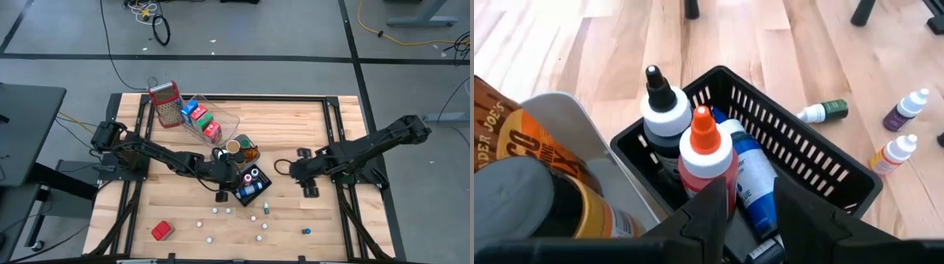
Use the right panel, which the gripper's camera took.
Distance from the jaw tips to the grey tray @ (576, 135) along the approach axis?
9.0 centimeters

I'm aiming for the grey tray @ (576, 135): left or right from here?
left

